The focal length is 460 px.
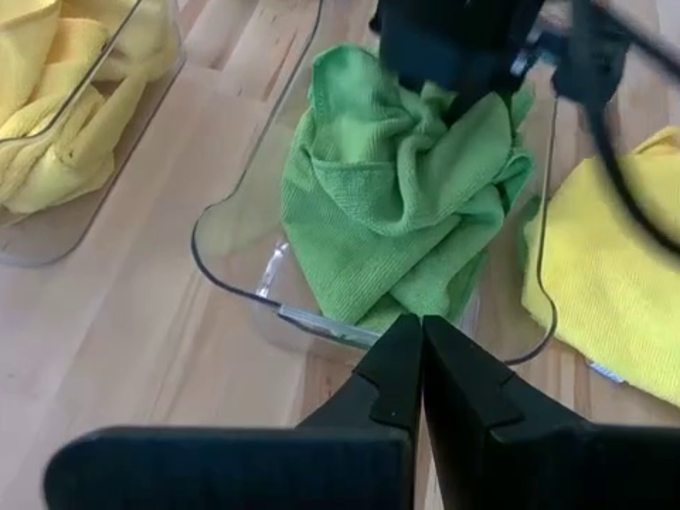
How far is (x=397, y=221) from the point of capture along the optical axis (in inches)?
10.33

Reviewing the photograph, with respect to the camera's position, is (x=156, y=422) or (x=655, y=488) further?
(x=156, y=422)

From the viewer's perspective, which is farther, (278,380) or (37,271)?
(37,271)

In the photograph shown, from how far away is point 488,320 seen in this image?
11.91 inches

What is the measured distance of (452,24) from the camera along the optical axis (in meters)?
0.191

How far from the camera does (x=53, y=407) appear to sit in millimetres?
274

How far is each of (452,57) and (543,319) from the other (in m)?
0.174

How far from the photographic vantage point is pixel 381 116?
10.83 inches

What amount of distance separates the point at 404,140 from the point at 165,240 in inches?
6.91

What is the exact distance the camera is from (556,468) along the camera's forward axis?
4.0 centimetres

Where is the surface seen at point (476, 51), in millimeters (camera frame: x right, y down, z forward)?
(60, -89, 196)

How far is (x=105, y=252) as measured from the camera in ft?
1.048

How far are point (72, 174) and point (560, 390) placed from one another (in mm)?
338

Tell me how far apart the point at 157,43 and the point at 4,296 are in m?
0.208

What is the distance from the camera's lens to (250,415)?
0.896 feet

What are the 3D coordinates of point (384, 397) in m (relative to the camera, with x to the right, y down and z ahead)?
(0.007, 0.021, 0.066)

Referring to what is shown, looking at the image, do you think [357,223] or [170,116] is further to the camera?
[170,116]
